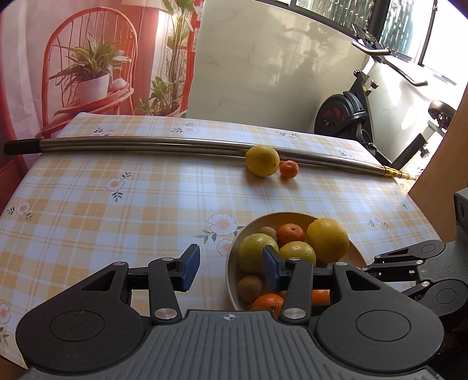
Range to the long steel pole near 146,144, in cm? About 36.8 cm.
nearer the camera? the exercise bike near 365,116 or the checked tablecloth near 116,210 The checked tablecloth.
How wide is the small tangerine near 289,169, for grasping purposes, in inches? About 1.4 in.
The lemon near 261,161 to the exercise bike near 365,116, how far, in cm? About 107.5 cm.
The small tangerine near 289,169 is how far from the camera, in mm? About 388 mm.
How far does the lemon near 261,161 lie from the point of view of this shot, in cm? About 35.9 cm.
